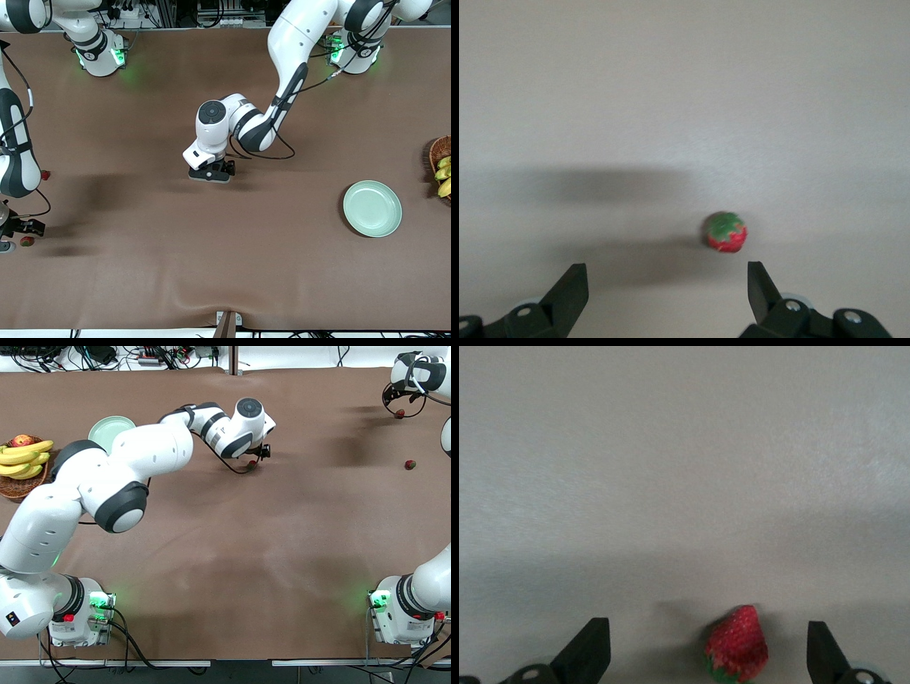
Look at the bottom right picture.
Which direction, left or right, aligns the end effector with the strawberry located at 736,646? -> right
